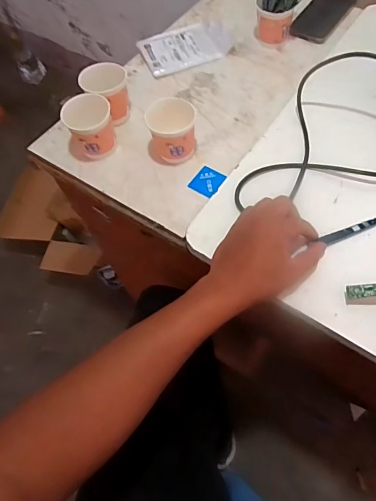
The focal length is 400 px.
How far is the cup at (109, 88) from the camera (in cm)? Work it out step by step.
Endpoints: (115, 62), (115, 125)
Actual span ≈ 9.6 cm
Apparent span = 125 - 62 = 63 px
Depth = focal length · actual span / apparent span = 400 · 9.6 / 63 = 61.0 cm
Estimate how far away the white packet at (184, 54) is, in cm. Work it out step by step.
Endpoints: (144, 60), (230, 33)
Actual span ≈ 16.5 cm
Apparent span = √((230 - 144)² + (60 - 33)²) = 90 px
Depth = focal length · actual span / apparent span = 400 · 16.5 / 90 = 73.3 cm
